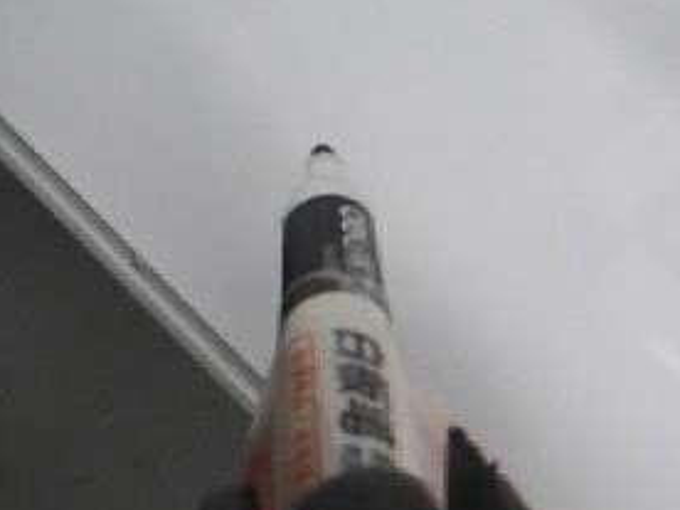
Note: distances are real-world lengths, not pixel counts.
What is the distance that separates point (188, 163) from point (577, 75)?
16.3 cm

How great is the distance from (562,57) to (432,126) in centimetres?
5.1

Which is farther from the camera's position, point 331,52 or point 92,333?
point 92,333

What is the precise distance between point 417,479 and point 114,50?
14.07 inches

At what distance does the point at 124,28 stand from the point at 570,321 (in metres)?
0.20

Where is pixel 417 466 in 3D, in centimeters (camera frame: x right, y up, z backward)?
(0.8, -2.2, -12.6)

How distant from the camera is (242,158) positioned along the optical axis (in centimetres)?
43.0

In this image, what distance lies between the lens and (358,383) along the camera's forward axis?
13.6 cm

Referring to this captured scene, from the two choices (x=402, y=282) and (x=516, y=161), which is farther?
(x=402, y=282)

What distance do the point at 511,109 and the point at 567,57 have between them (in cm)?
2.5

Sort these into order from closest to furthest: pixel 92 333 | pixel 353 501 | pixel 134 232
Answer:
1. pixel 353 501
2. pixel 134 232
3. pixel 92 333

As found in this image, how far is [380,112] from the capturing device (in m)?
0.39

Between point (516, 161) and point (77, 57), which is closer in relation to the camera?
point (516, 161)

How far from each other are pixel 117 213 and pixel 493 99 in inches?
7.23

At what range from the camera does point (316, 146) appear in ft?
1.33

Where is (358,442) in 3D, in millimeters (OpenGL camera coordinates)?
(2, -19, -126)

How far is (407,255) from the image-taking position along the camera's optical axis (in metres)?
0.40

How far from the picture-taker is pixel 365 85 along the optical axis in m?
0.39

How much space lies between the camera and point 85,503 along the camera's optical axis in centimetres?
115.8

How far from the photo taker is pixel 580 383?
373 mm

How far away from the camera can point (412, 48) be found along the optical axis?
1.216 ft

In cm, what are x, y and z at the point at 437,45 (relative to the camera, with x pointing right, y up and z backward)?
(2.9, 6.3, -36.5)

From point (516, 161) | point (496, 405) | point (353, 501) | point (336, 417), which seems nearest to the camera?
point (353, 501)
